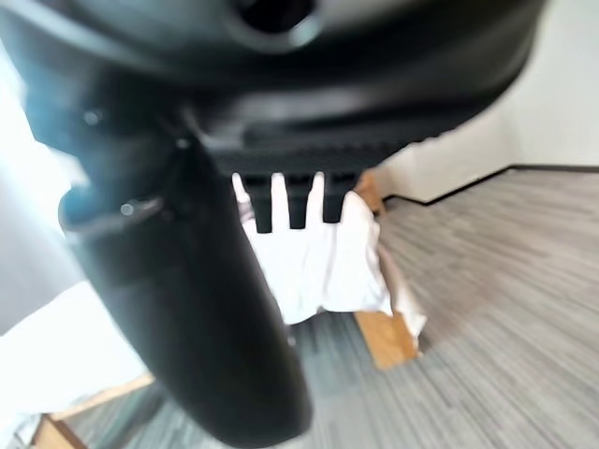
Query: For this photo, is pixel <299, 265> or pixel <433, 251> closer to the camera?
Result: pixel <299, 265>
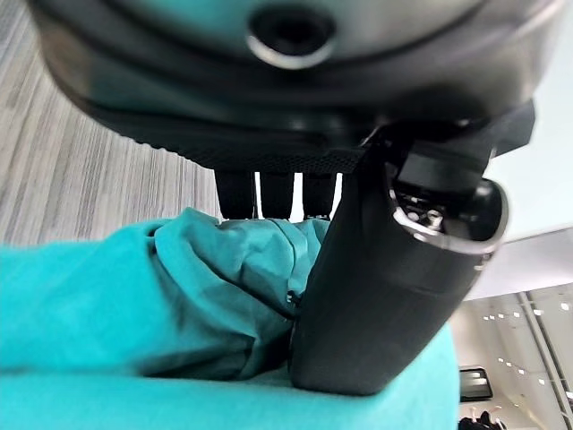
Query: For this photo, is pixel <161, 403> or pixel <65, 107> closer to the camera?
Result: pixel <161, 403>
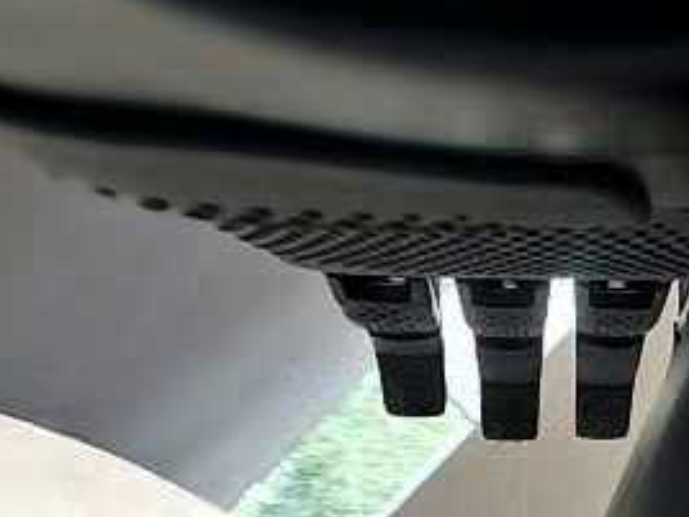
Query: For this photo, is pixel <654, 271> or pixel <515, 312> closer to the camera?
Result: pixel <654, 271>
